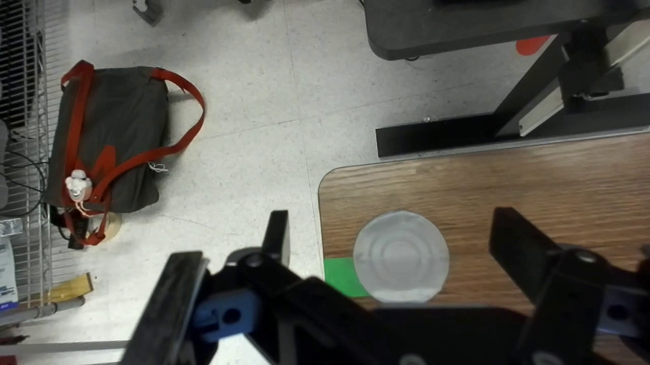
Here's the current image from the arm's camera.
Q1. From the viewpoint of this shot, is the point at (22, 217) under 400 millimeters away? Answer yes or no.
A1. no

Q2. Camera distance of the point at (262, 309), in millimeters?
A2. about 111 millimeters

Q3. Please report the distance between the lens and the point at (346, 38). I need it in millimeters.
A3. about 981 millimeters

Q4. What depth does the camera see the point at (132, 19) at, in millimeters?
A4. about 1129 millimeters

